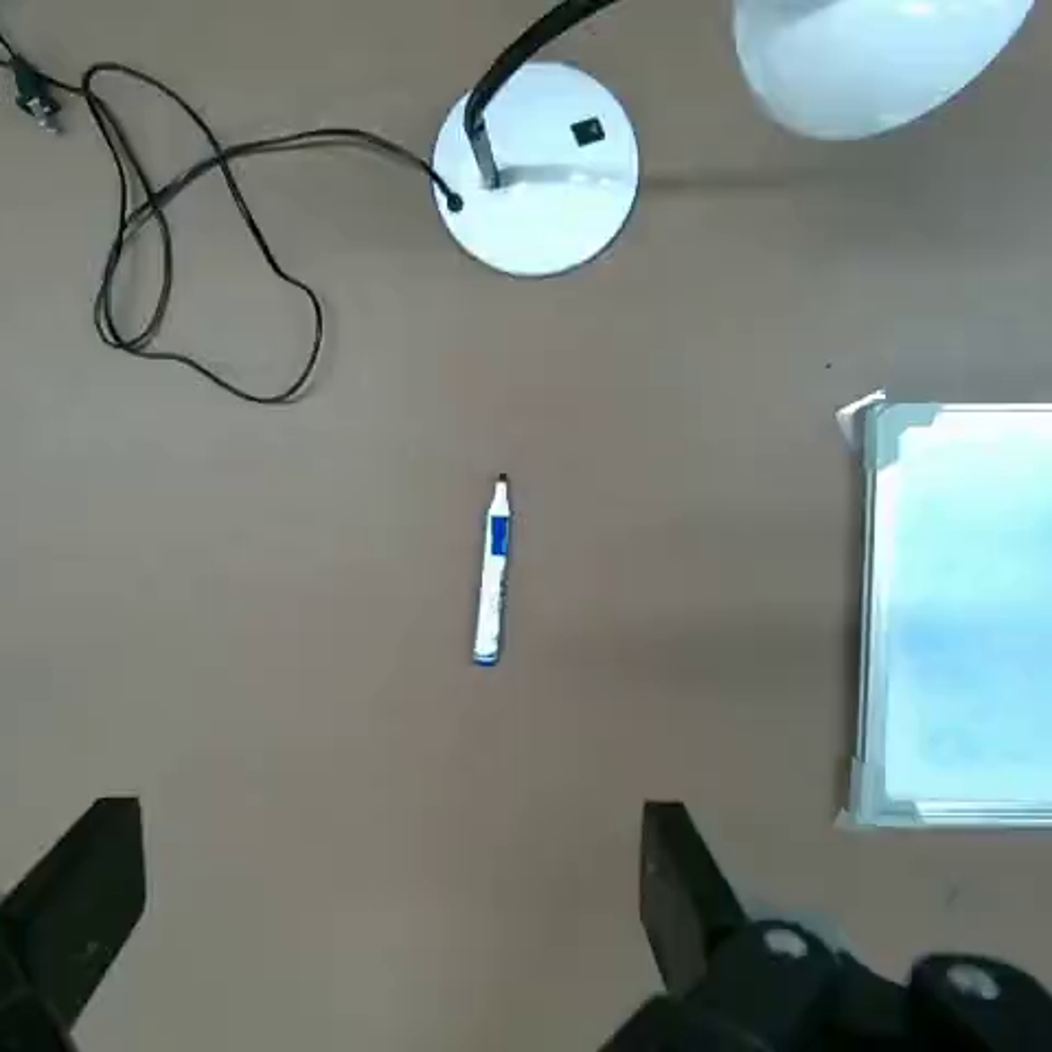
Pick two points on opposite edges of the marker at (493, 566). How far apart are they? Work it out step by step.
True size ≈ 13.6 cm
Opposite edges: (486, 665), (501, 475)
Size in pixels = √((501 − 486)² + (665 − 475)²) = 191 px
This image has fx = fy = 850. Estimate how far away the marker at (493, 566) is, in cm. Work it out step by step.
Depth = focal length × true size / size in pixels = 850 × 13.6 / 191 = 60.5 cm
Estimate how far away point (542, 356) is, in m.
0.597
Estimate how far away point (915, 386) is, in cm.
58.4
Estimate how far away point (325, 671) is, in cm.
62.3
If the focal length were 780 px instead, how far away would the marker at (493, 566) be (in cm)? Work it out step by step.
Depth = focal length × true size / size in pixels = 780 × 13.6 / 191 = 55.5 cm
